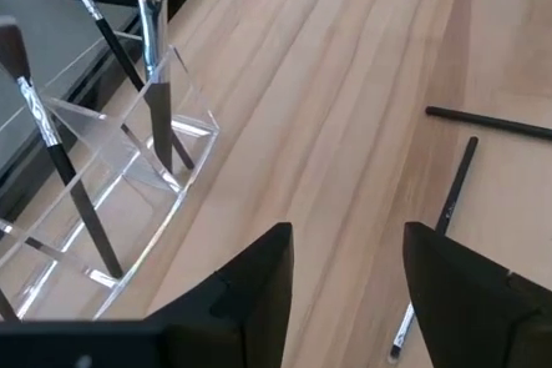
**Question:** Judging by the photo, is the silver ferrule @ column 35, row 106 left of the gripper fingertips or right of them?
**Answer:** left

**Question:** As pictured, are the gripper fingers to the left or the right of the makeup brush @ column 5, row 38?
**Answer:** right

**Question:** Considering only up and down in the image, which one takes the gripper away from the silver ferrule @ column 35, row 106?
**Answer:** down

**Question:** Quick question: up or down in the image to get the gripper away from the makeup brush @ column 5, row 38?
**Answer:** down

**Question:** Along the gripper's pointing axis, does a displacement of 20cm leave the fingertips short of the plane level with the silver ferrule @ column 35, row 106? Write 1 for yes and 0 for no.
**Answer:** 0

